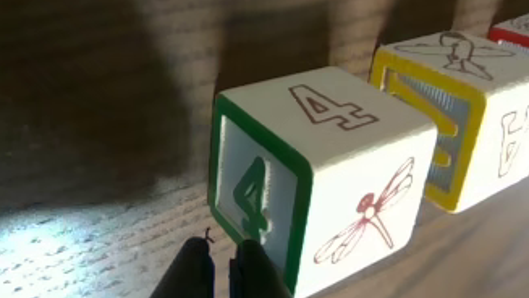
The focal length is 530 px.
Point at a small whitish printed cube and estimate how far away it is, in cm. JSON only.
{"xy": [321, 143], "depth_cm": 8.6}
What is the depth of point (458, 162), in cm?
11.0
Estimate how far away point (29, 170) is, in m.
0.09
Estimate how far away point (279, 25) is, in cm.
10.5
